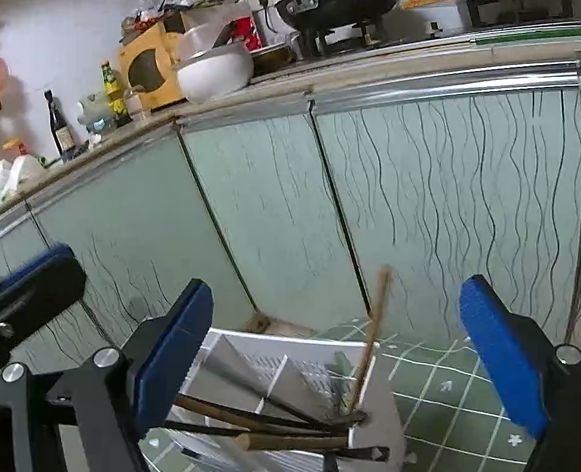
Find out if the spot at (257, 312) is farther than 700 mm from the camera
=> yes
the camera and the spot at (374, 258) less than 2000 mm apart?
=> yes
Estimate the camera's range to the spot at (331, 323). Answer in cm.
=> 96.4
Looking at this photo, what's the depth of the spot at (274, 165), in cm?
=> 74.8
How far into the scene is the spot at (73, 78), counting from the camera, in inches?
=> 44.0
